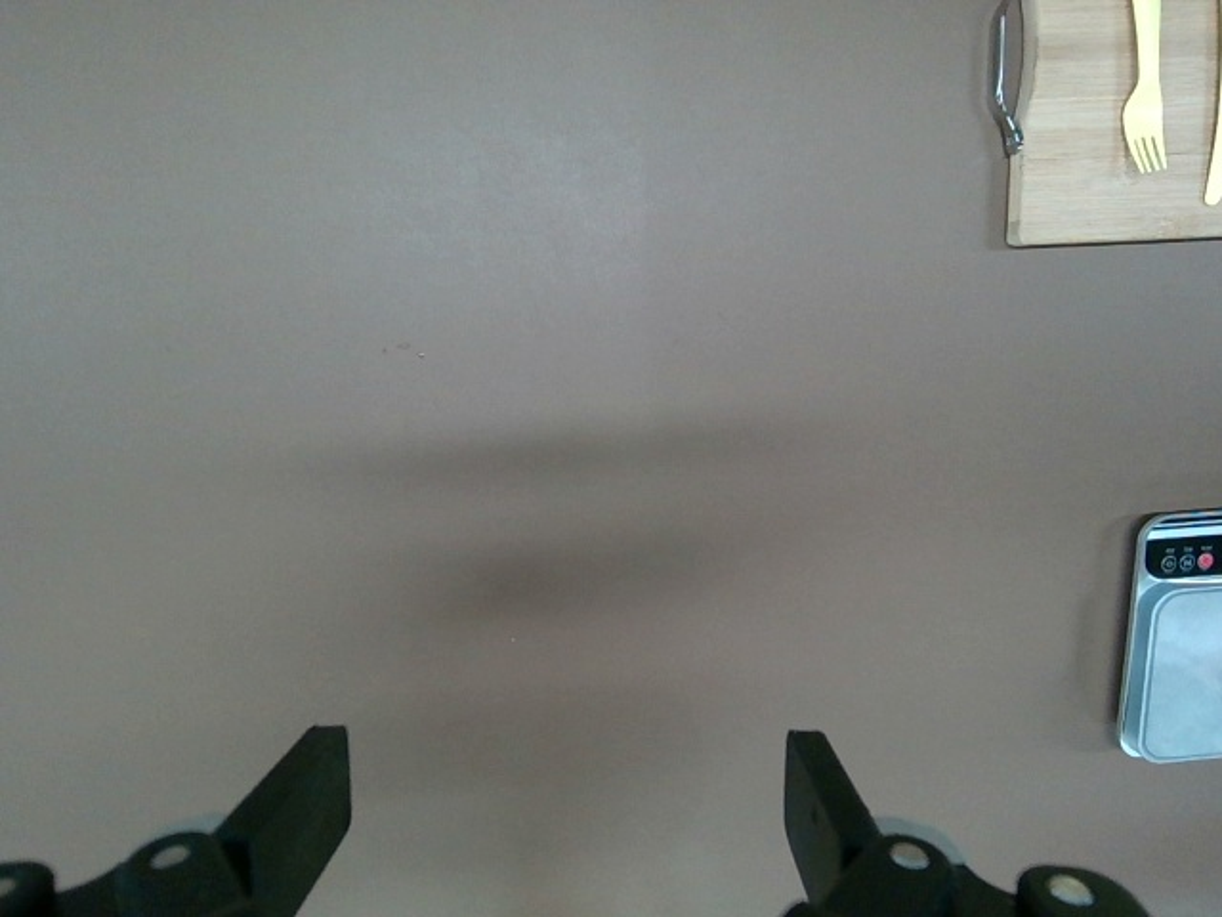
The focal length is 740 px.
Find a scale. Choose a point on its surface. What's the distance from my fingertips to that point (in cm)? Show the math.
Where the fingertips would meet: at (570, 746), depth: about 16.4 cm
Scale: at (1173, 660), depth: about 55.4 cm
Forward = object depth - fingertip depth = 55.4 - 16.4 = 39.0 cm
Right of the fingertips: about 43.1 cm
Down from the fingertips: about 8.4 cm
Distance = sqrt(forward^2 + right^2 + down^2) = sqrt(39.0^2 + 43.1^2 + 8.4^2) = 58.7 cm
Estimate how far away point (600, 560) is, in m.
0.537
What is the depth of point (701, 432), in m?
0.522
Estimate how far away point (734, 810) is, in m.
0.593
